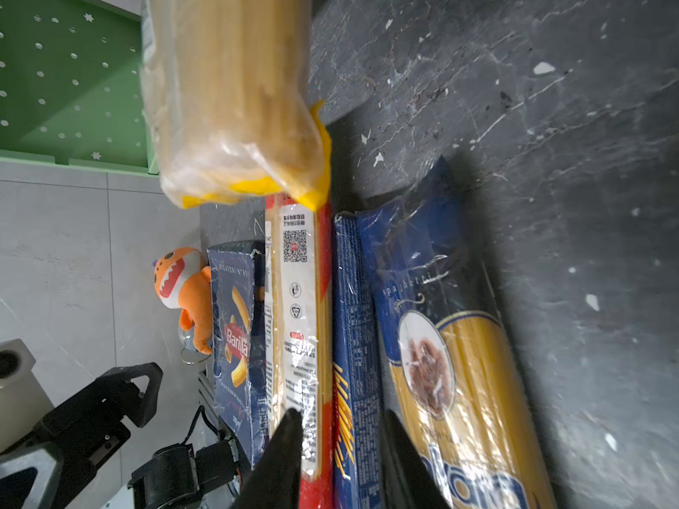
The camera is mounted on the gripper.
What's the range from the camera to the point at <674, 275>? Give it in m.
0.110m
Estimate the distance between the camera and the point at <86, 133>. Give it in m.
0.357m
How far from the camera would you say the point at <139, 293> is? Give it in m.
0.696m
